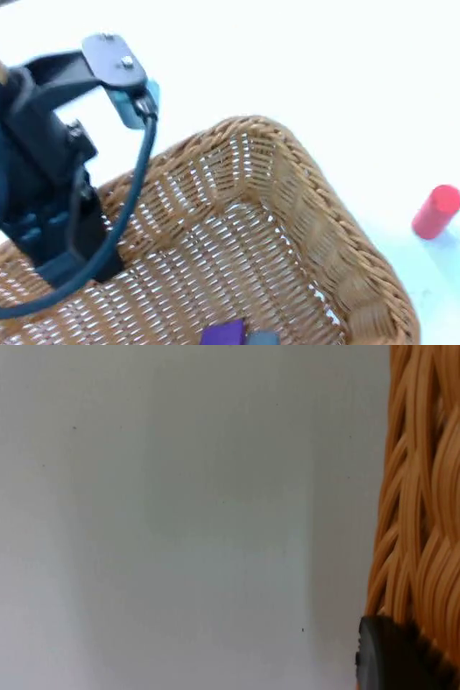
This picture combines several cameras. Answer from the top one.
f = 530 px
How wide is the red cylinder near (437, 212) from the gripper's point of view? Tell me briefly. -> 27 millimeters
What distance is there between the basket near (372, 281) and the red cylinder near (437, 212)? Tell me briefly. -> About 140 millimeters, straight-line.
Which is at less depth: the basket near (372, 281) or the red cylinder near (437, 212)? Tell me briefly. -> It's the basket.
